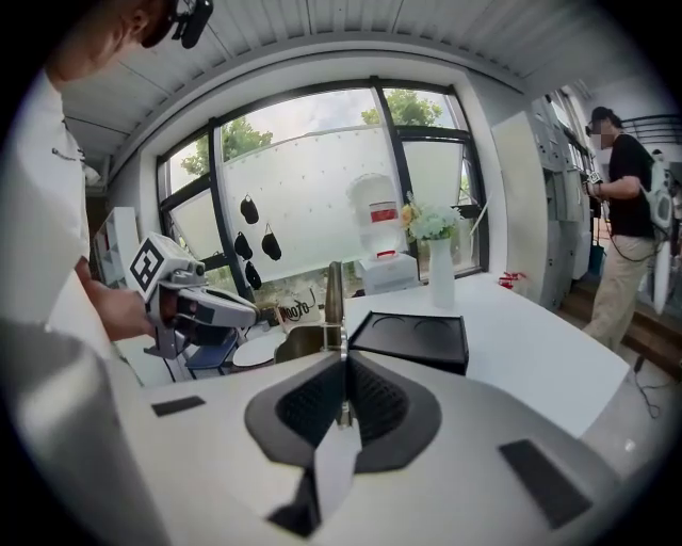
Estimate depth: the container at (413, 340).
[a] 13 centimetres [b] 20 centimetres [c] 31 centimetres [d] 48 centimetres

[c] 31 centimetres

Estimate depth: the spot at pixel (466, 197).
[a] 153 centimetres [b] 288 centimetres

[a] 153 centimetres

Estimate depth: the spot at pixel (371, 347).
[a] 46 centimetres [b] 32 centimetres

[b] 32 centimetres

Estimate depth: the spot at pixel (378, 217).
[a] 84 centimetres [b] 145 centimetres

[a] 84 centimetres

Estimate depth: the spot at pixel (277, 180).
[a] 130 centimetres [b] 272 centimetres

[a] 130 centimetres

